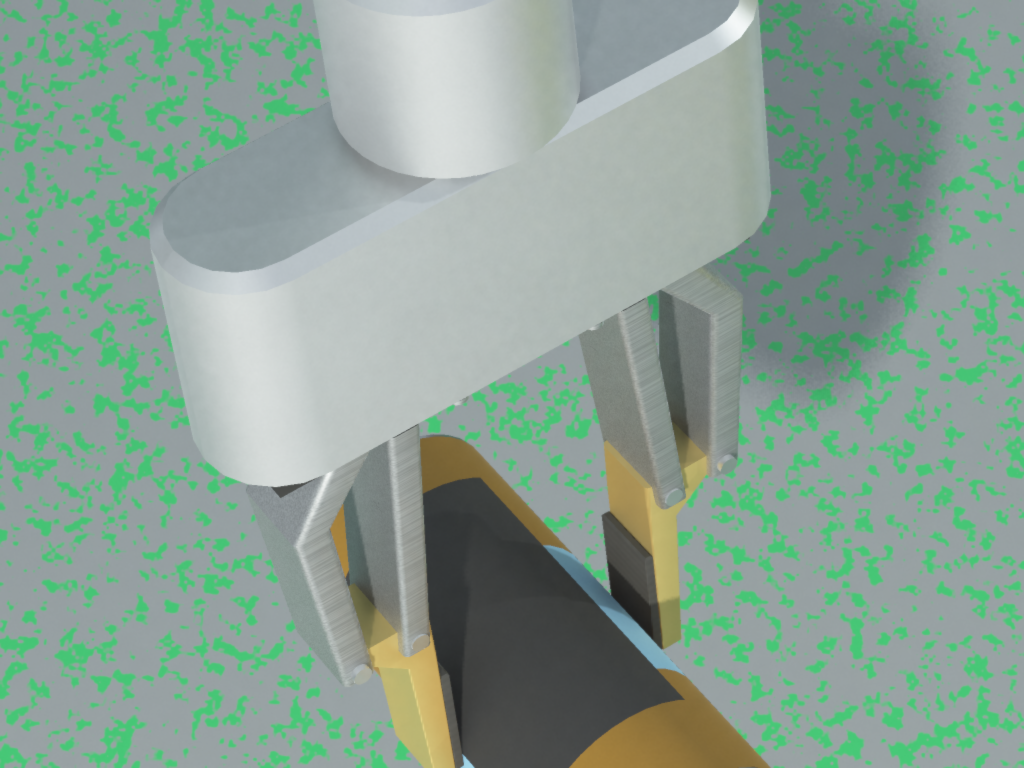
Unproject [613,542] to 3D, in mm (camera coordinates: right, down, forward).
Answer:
(23, 36, 963)

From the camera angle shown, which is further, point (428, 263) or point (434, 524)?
point (434, 524)

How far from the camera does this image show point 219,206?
82.0cm

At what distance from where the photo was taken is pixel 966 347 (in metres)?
1.163

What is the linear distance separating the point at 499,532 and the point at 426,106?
19.2cm

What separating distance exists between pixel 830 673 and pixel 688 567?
4.8 cm

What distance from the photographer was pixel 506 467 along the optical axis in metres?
1.145

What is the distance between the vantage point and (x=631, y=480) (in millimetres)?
940

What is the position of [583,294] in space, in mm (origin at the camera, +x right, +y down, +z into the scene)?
(15, -18, 863)

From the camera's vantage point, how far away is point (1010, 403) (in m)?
1.155

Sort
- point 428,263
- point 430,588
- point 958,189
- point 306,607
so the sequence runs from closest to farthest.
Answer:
point 428,263
point 306,607
point 430,588
point 958,189

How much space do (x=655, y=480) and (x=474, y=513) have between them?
0.062 m

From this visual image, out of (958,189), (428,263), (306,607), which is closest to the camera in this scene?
(428,263)

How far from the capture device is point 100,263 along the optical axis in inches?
46.18

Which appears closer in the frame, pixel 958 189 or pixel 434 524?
pixel 434 524

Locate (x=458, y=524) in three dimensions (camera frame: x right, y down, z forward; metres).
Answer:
(-0.012, 0.033, 0.973)

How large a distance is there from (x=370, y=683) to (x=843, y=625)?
128mm

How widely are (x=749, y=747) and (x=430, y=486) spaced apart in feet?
0.336

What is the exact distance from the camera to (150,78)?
120.0 centimetres

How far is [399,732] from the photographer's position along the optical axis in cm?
96.3

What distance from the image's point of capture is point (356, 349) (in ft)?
2.731
